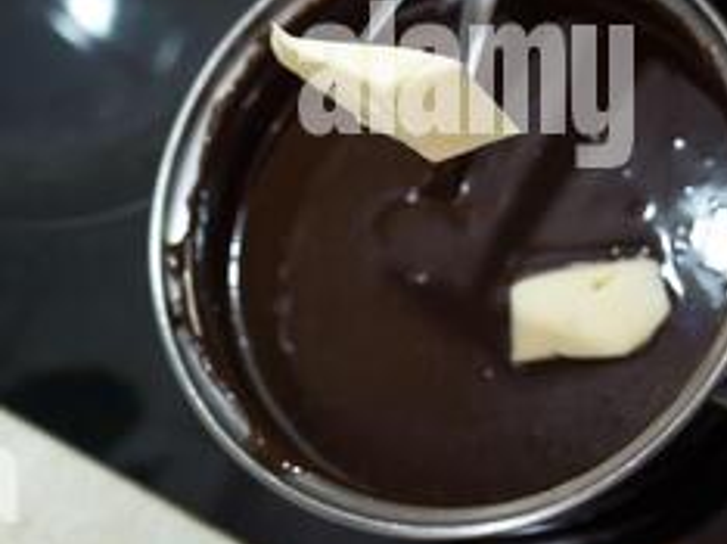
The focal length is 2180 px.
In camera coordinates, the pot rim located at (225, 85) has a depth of 61.4 cm.
